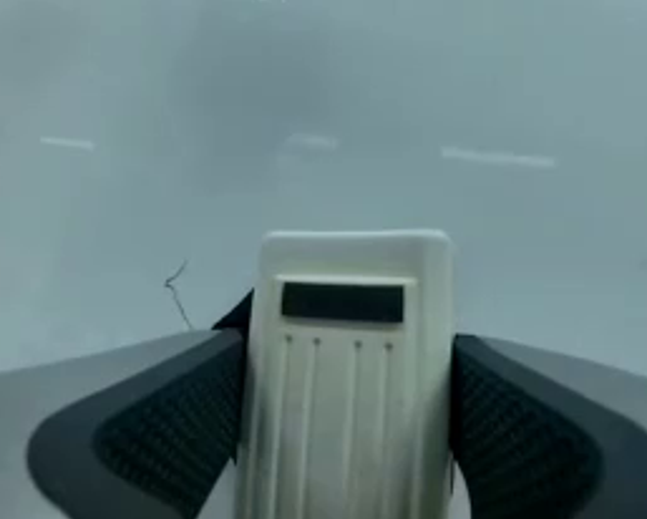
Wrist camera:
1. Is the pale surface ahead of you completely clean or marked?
It is marked with a thin, dark squiggly line.
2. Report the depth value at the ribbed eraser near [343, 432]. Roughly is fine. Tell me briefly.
Maybe 10 centimeters.
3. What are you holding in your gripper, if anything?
I am holding an off-white, ribbed object with a black rectangle on it, which looks like a whiteboard eraser.
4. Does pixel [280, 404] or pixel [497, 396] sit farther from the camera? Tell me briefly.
Pixel [280, 404].
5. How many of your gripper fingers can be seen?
Two fingers
